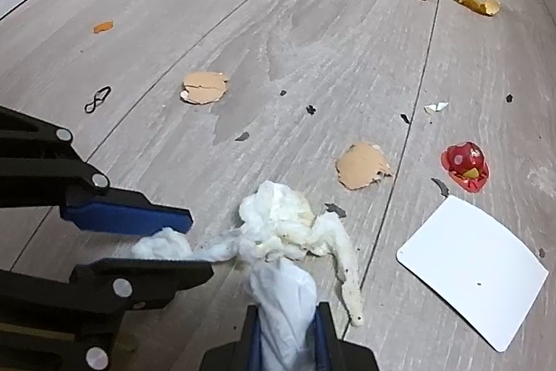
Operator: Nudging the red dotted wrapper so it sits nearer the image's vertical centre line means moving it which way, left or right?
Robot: left
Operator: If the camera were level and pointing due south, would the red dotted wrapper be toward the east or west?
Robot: west
